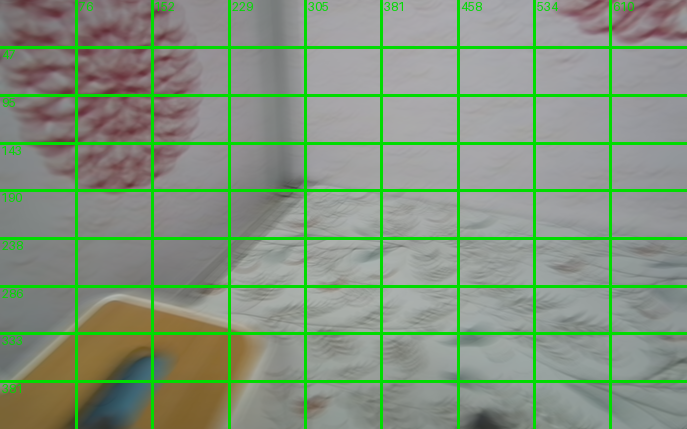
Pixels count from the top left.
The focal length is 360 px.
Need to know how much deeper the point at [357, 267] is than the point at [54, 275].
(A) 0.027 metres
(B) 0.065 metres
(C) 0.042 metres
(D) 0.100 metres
(D)

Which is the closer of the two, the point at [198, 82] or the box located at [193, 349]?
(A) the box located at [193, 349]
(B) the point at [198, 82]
(A)

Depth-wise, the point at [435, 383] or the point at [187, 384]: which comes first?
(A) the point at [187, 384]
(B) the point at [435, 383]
(A)

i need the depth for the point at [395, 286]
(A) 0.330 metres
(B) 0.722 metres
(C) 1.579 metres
(A)

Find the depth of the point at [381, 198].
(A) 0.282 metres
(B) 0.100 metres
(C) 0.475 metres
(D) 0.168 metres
(C)

